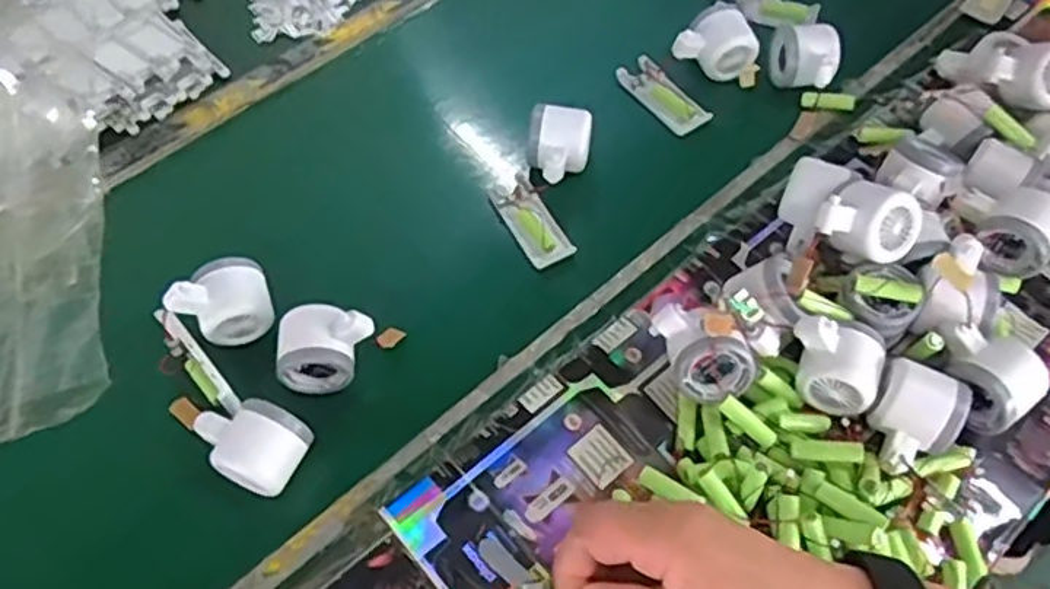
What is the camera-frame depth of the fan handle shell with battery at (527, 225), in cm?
74.3
